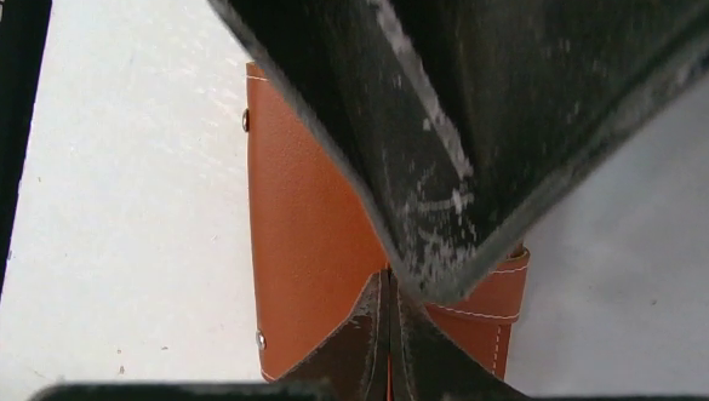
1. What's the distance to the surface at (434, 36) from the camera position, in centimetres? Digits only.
6.6
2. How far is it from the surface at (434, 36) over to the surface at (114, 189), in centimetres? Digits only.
14.9
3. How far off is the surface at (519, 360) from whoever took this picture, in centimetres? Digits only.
16.4
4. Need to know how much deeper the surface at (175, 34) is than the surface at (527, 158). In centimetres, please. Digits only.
8.9
